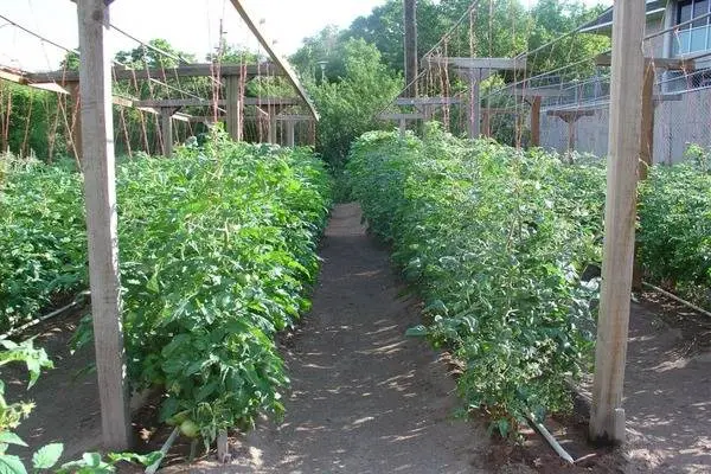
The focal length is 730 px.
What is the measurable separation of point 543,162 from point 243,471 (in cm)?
295

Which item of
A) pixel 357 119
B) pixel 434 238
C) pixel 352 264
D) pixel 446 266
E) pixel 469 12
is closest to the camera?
pixel 446 266

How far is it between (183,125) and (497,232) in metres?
23.2

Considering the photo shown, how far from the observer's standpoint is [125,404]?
413 centimetres

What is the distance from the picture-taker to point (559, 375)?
4238mm

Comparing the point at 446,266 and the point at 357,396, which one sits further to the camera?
the point at 357,396

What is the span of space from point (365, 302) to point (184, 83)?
11.4 metres

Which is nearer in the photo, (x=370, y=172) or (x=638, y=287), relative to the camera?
(x=638, y=287)

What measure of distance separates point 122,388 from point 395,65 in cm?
4575

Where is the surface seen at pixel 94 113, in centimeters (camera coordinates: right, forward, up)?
(-141, 392, 67)

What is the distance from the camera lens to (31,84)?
473 inches

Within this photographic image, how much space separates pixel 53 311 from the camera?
7625 mm

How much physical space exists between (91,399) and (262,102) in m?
11.1

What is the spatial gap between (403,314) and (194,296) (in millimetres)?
4305

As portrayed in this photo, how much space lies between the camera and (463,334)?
451 cm

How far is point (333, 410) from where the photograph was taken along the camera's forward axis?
5355 mm

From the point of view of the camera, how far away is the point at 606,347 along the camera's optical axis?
13.8ft

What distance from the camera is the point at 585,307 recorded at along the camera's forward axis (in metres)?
4.27

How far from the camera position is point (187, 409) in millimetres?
4020

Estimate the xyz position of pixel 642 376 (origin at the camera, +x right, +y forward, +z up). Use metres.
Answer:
(2.30, 5.84, -1.12)

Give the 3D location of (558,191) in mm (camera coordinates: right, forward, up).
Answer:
(1680, 6023, 377)

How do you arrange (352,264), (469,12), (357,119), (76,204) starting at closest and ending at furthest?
(76,204) < (469,12) < (352,264) < (357,119)

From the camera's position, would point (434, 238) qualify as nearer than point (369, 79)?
Yes
